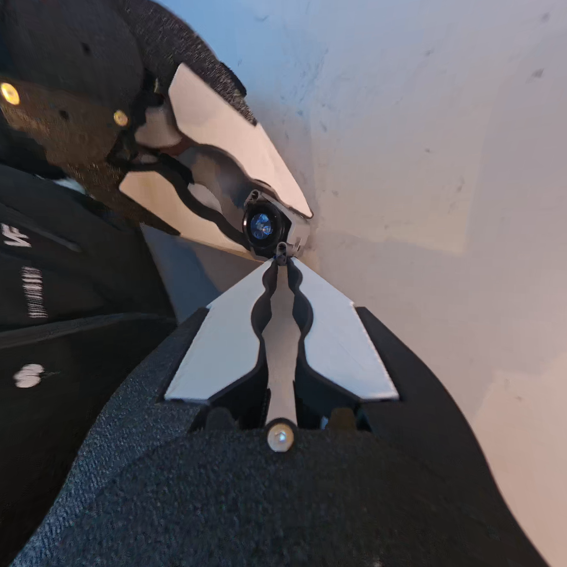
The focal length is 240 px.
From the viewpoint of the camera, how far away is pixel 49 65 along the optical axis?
0.102 m

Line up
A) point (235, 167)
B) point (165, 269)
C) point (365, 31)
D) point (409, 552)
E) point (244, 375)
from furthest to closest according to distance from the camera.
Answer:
point (165, 269) → point (235, 167) → point (365, 31) → point (244, 375) → point (409, 552)

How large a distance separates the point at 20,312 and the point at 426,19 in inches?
13.02

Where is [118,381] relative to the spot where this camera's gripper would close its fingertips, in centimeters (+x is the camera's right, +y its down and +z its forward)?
(-15.5, 10.7, 7.0)

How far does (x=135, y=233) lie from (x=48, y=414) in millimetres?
202

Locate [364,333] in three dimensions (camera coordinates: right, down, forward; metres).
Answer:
(0.028, 0.018, 0.083)

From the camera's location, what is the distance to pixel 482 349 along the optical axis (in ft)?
0.417

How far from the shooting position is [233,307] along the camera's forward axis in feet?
0.309

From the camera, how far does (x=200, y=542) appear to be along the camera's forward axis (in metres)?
0.038

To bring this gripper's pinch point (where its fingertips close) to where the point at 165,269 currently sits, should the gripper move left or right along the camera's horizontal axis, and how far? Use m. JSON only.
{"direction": "left", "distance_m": 0.148}

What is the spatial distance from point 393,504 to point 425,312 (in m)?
0.119

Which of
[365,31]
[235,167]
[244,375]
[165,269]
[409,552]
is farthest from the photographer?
[165,269]

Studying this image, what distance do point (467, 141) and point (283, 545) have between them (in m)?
0.163

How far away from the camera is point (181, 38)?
0.104 meters

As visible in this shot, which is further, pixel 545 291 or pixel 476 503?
pixel 545 291

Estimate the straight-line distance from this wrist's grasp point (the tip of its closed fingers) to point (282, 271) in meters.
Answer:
0.043

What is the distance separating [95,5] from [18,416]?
0.246 meters

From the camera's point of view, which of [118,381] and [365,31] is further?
[118,381]

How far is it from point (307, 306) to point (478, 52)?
140mm

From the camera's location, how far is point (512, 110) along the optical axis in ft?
0.346

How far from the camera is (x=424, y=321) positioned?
0.141 metres

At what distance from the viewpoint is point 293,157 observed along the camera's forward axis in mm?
171

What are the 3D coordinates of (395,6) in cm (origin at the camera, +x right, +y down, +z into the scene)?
(5.8, -14.3, 12.3)

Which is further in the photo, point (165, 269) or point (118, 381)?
point (165, 269)

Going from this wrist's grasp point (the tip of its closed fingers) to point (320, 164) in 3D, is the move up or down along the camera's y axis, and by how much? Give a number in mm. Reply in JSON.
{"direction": "up", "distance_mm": 66}

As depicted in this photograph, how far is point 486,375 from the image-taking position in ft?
0.420

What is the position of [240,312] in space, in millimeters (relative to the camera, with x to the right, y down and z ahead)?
(-17, 11, 92)
